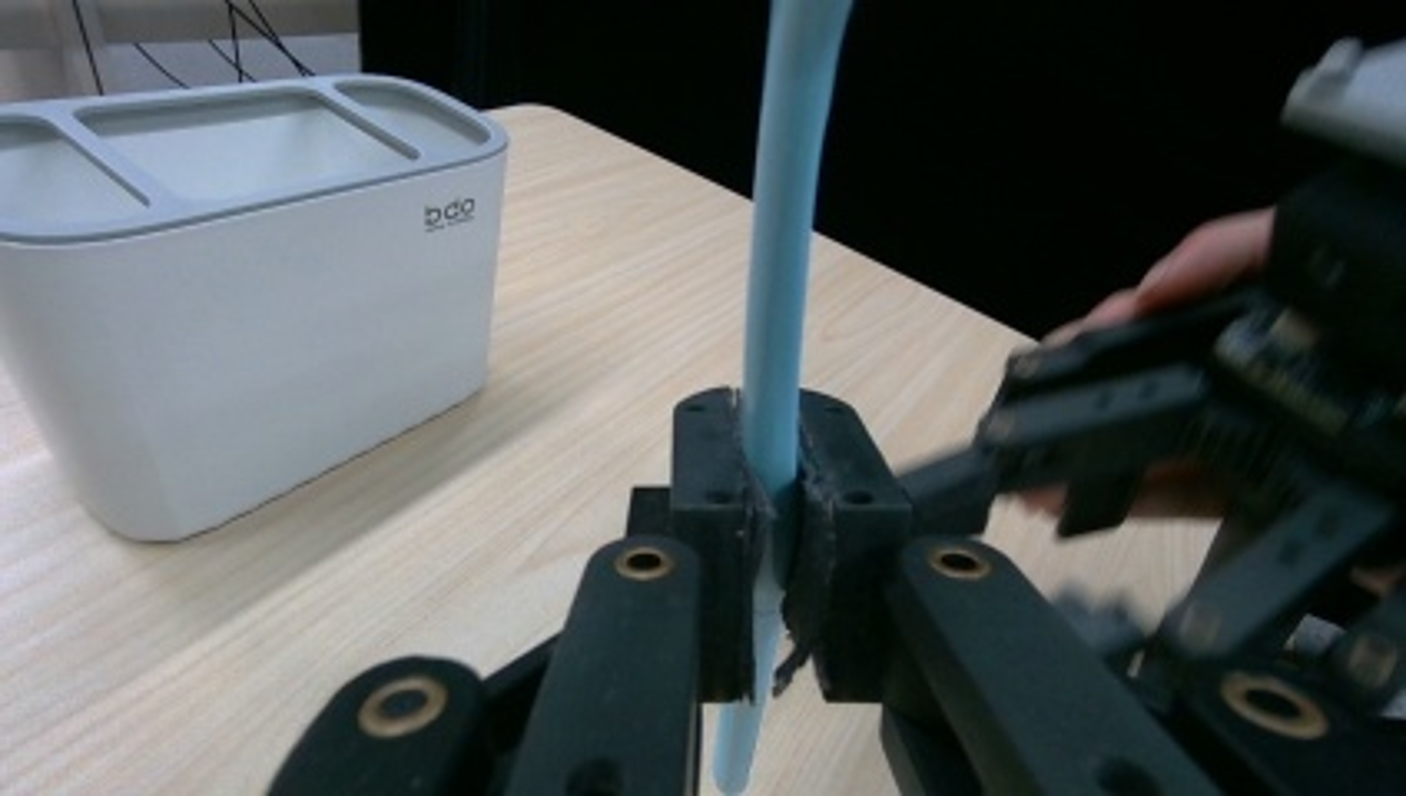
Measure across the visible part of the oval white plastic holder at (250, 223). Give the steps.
Physical span ≈ 13.9 cm
Edges: (253, 84), (253, 505)
Apparent span = 505 - 84 = 421 px
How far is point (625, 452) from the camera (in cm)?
30.7
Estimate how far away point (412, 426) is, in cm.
28.5
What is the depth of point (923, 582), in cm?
6.8
